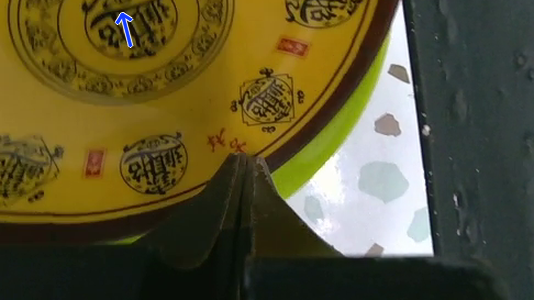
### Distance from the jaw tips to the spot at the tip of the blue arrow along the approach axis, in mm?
about 32 mm

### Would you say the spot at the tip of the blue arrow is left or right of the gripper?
left

